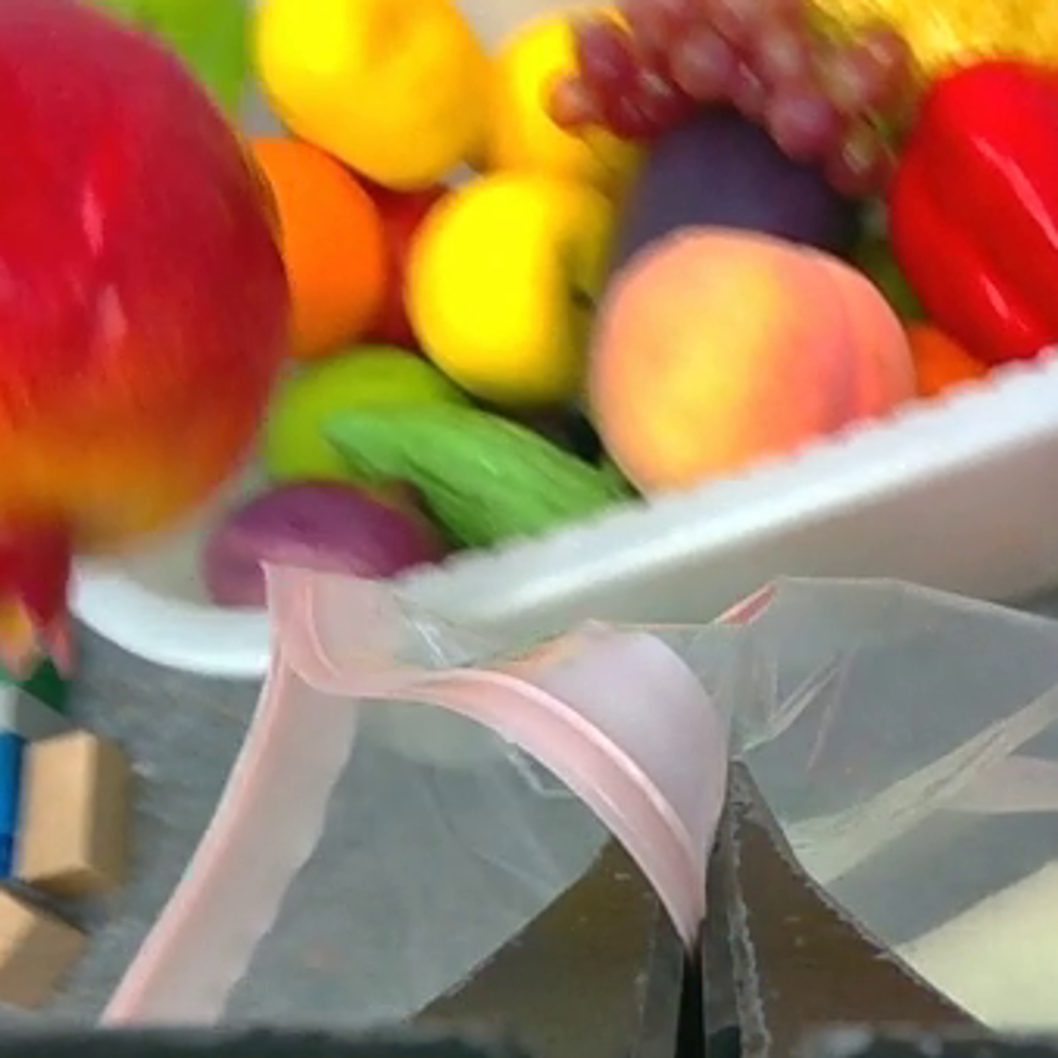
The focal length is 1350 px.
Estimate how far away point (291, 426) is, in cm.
43.2
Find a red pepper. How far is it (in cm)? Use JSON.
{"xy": [1043, 179], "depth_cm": 32.6}
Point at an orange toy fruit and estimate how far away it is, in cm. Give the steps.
Pixel: (326, 210)
Opposite edges: (311, 144), (348, 344)
Size in the image = √((348 - 311)² + (344 - 144)²) = 203 px
True size ≈ 6.2 cm
Distance = focal length × true size / size in the image = 1350 × 6.2 / 203 = 41.2 cm
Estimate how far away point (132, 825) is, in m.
0.470
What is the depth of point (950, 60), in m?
0.367
